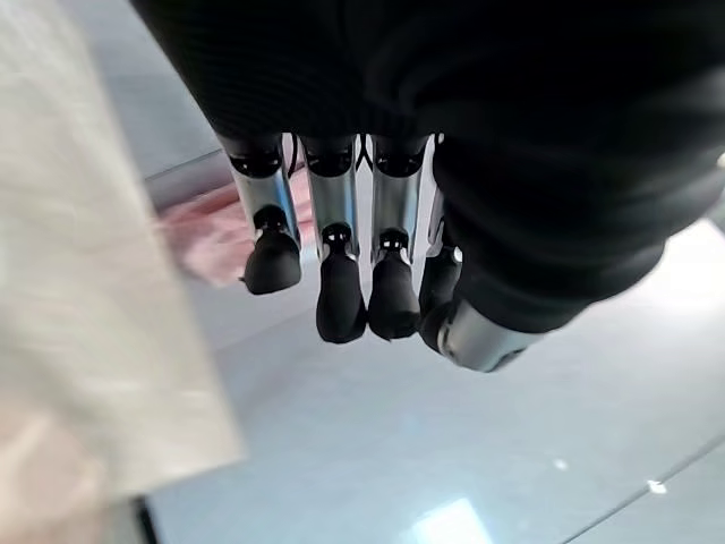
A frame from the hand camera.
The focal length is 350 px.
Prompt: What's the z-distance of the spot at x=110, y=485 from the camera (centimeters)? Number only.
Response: 17.1

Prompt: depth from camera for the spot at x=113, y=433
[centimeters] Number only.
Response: 18.4

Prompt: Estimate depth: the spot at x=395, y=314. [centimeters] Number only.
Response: 12.3

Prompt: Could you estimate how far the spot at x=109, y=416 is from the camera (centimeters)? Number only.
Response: 18.4

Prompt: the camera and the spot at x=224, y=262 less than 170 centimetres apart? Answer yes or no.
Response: yes

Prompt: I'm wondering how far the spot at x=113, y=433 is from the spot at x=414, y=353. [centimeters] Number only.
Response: 119.4

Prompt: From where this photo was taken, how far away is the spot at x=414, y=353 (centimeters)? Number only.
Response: 132.7

